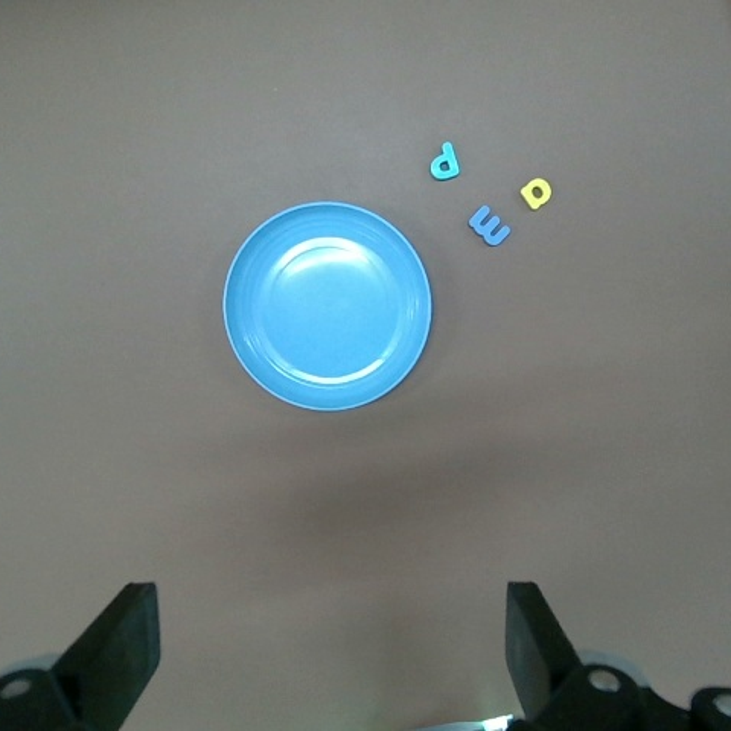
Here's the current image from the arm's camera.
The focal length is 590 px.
What's the depth to the blue plate at column 328, row 293?
Options: 38.1 centimetres | 57.7 centimetres
57.7 centimetres
Looking at the blue plate at column 328, row 293, how wide is it?
Options: 5.0 centimetres | 10.0 centimetres | 19.7 centimetres | 2.6 centimetres
19.7 centimetres
